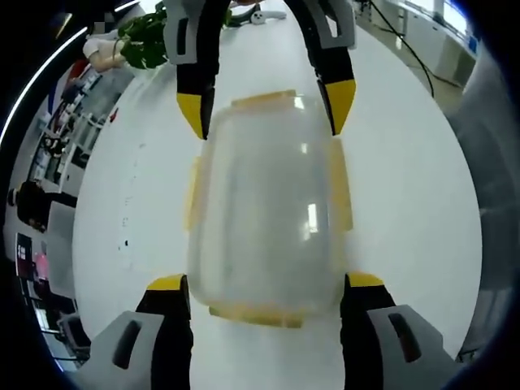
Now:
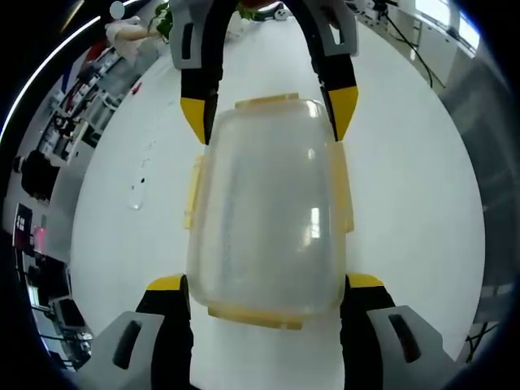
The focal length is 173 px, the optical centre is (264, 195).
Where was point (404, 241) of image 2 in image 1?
hidden
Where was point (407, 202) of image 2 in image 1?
[399, 278]
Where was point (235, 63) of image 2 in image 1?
hidden
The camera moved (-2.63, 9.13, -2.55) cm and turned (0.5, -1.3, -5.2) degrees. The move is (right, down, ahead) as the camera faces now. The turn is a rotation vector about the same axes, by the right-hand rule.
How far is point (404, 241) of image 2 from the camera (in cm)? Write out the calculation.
Same point in image 1: hidden, so can't triangulate
Estimated depth ~ 13.3 cm
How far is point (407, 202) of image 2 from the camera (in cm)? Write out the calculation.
Same point in image 1: (399, 278)
Lens distortion: too large to triangulate
Estimated depth ~ 14.4 cm
